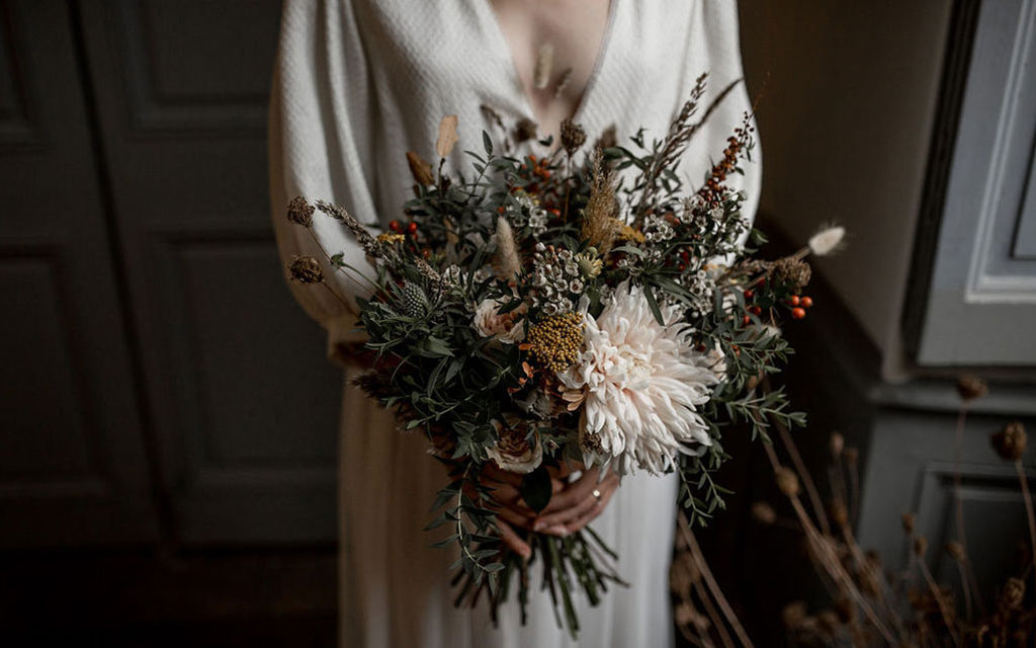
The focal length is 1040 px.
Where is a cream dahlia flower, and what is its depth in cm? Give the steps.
Position in the image: (639, 386)
Endpoints: (627, 282), (648, 471)
Span in pixels = √((648 − 627)² + (471 − 282)²) = 190 px
Physical span ≈ 16.2 cm
Depth = focal length × physical span / span in pixels = 1040 × 16.2 / 190 = 88.7 cm
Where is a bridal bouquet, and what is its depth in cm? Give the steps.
Position in the image: (570, 329)
Endpoints: (433, 449), (752, 142)
Span in pixels = √((752 − 433)² + (449 − 142)²) = 443 px
Physical span ≈ 39.4 cm
Depth = focal length × physical span / span in pixels = 1040 × 39.4 / 443 = 92.5 cm
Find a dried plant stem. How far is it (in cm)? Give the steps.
Position in the image: (831, 558)
Endpoints: (763, 443), (893, 645)
Span in pixels = √((893 − 763)² + (645 − 443)²) = 240 px
Physical span ≈ 28.7 cm
Depth = focal length × physical span / span in pixels = 1040 × 28.7 / 240 = 124.4 cm
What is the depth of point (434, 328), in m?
0.899
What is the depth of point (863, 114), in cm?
138.7
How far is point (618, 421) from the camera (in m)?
0.877
